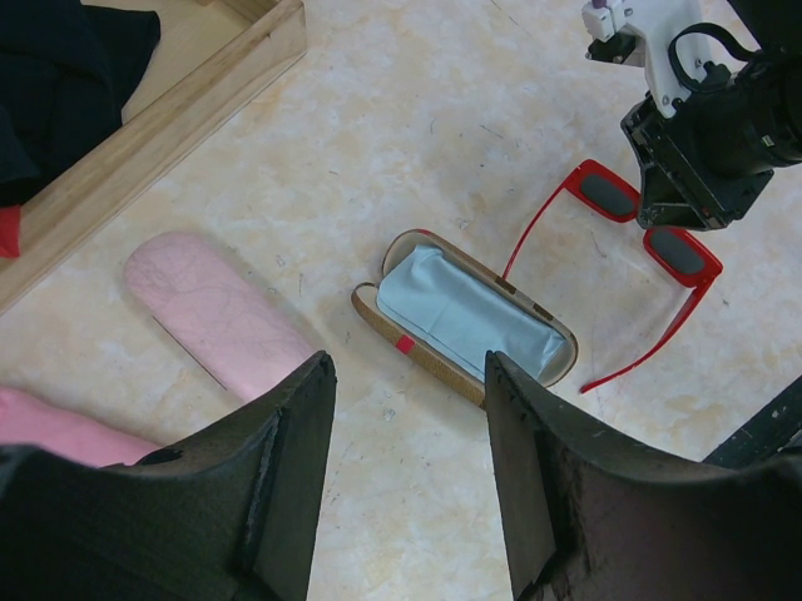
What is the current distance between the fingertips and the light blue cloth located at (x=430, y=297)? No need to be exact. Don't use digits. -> twenty-two centimetres
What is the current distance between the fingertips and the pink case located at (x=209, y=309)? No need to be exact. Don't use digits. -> twenty-two centimetres
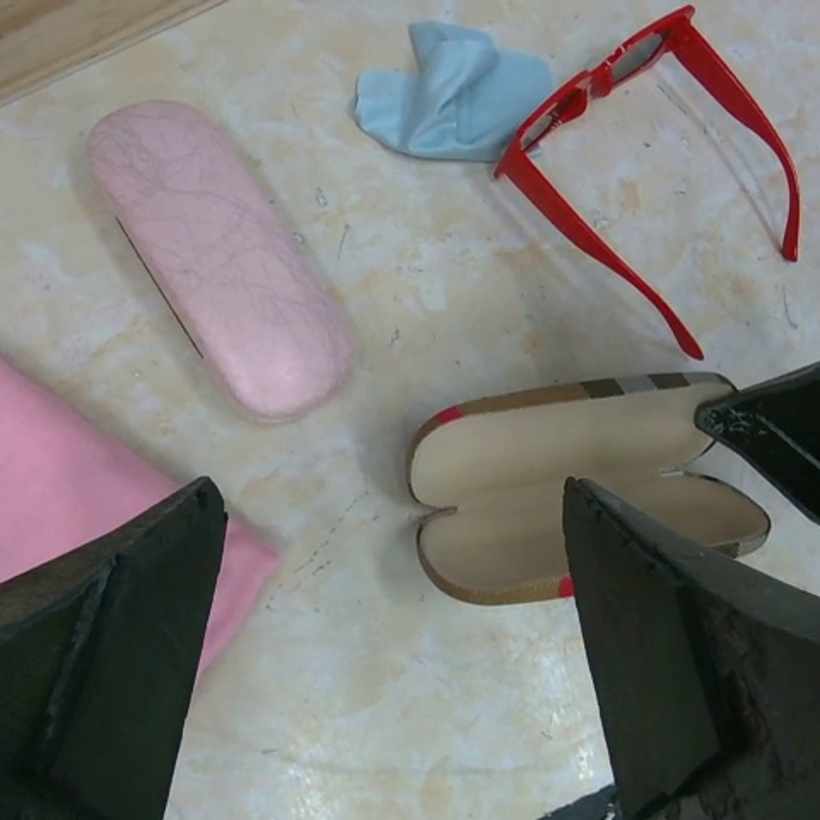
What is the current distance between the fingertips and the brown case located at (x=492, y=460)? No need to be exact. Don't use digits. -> fifteen centimetres
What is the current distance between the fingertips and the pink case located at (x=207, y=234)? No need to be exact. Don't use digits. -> eighteen centimetres
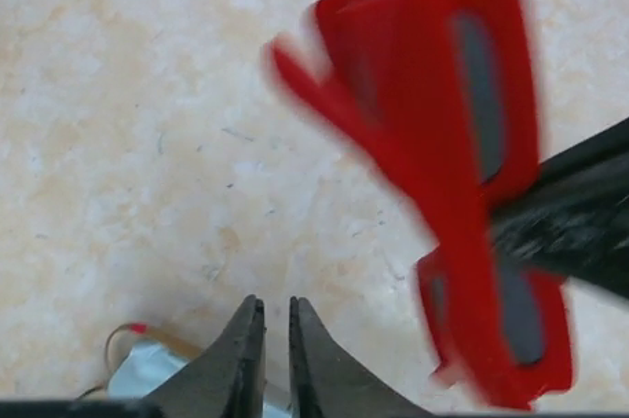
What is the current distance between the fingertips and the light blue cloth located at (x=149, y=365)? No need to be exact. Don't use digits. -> eighteen centimetres
